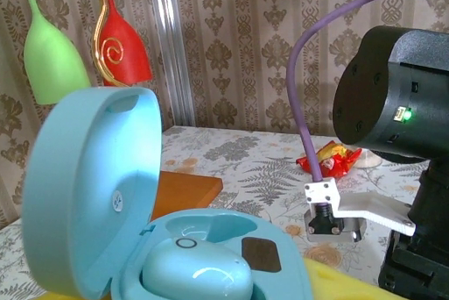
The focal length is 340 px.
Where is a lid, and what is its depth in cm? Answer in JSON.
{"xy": [87, 182], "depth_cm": 6.8}
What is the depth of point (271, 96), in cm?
76.2
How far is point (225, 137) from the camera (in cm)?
74.5
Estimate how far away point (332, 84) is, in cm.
68.5
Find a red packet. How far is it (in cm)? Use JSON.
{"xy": [330, 156], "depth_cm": 51.1}
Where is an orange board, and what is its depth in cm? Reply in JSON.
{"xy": [189, 191], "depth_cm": 51.2}
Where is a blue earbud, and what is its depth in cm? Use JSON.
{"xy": [198, 276], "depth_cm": 5.9}
